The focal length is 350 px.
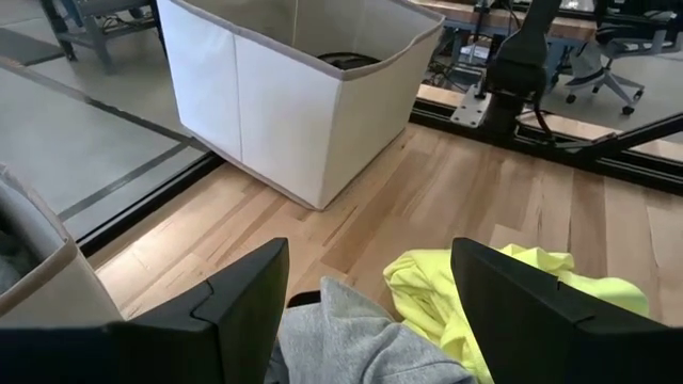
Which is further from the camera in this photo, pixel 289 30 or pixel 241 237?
pixel 289 30

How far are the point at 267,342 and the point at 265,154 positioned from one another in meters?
0.397

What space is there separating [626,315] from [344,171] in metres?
0.417

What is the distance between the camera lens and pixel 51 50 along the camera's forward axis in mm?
3182

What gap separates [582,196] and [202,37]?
0.566m

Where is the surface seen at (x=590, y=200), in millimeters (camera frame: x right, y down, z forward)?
(364, 7, 506)

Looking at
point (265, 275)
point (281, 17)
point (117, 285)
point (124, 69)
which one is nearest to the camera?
point (265, 275)

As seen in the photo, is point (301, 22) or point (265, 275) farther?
point (301, 22)

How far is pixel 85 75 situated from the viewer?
2.919 m

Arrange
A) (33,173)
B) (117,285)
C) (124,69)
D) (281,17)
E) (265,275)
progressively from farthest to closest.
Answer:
(124,69), (33,173), (281,17), (117,285), (265,275)

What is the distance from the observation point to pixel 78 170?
1.965m

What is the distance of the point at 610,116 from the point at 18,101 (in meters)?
4.247

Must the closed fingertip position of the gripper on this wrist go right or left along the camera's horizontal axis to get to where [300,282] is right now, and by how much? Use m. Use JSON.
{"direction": "left", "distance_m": 0.059}

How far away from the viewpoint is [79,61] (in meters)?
3.153

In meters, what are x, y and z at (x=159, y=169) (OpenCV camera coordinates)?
(-1.062, -0.150, 1.981)

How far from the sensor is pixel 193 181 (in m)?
0.510

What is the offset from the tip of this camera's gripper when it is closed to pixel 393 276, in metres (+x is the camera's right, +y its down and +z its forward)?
(0.040, 0.064, 0.241)

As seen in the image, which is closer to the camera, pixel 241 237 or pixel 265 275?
pixel 265 275

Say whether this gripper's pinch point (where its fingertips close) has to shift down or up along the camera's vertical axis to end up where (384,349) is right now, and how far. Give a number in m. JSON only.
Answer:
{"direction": "down", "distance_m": 0.087}

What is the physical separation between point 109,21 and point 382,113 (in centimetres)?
372.6

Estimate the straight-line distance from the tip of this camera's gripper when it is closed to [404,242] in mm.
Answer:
334

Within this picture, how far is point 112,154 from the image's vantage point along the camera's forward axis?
208.5 centimetres

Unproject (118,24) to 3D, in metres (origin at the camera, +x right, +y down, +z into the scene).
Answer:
(-2.084, -1.585, 3.167)

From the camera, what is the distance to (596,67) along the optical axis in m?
2.450

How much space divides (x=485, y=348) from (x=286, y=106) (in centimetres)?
34.8

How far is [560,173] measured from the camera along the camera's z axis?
55.5 centimetres

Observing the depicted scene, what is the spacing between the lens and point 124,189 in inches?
72.54
